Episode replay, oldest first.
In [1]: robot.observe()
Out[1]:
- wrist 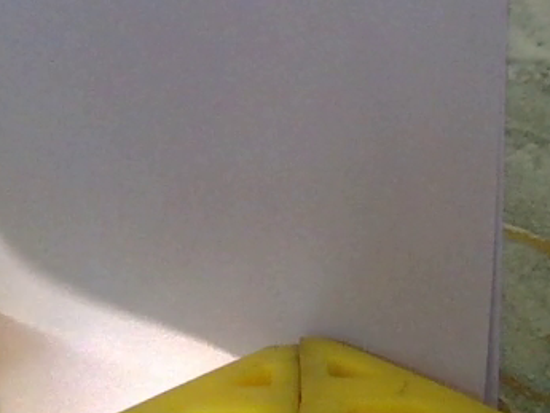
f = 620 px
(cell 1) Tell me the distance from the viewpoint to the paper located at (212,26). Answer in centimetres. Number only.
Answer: 8.8
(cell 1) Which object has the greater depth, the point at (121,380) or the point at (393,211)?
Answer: point at (121,380)
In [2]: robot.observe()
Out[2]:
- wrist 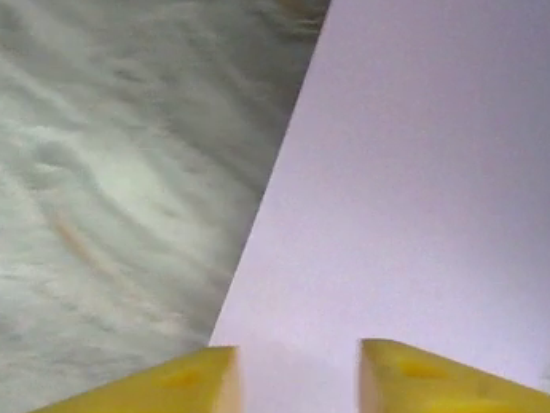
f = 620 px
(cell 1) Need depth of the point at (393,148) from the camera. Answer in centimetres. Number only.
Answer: 7.7
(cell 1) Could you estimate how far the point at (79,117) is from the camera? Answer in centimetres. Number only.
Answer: 11.6
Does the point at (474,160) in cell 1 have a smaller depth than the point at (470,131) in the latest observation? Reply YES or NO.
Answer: YES.
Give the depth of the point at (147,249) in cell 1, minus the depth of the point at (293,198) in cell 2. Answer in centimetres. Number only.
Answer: -4.1
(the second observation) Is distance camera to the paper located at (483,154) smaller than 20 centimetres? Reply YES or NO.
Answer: YES.
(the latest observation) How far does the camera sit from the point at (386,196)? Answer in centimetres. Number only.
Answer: 15.7
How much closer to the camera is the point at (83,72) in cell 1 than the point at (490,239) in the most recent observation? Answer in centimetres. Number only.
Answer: 5.1
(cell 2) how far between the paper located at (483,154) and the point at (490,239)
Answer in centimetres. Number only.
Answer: 2.3
